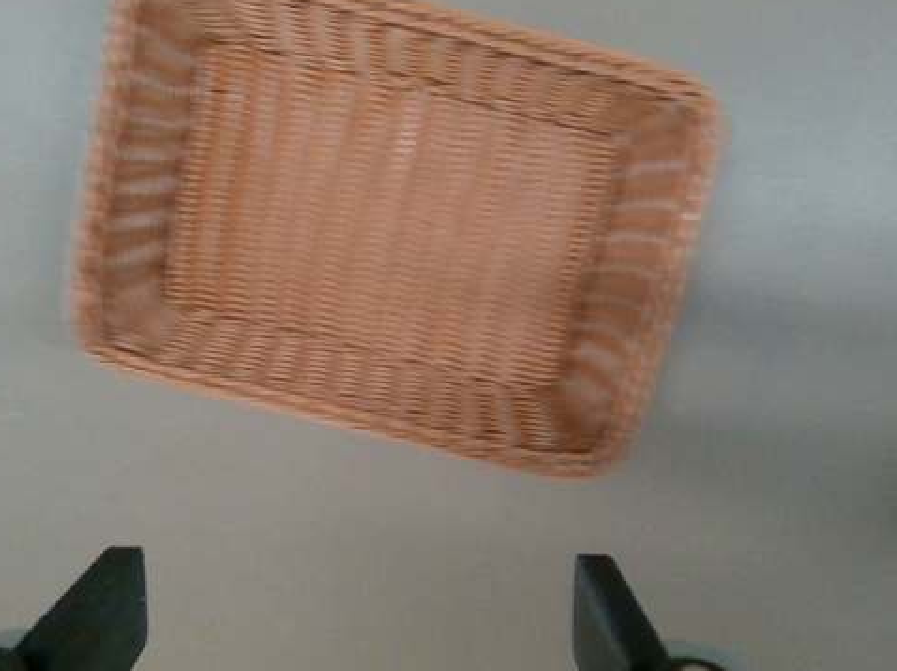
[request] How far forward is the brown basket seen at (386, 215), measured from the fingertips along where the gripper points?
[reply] about 319 mm
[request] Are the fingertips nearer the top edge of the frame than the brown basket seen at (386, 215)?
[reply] no
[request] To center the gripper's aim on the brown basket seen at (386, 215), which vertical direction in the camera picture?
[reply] up
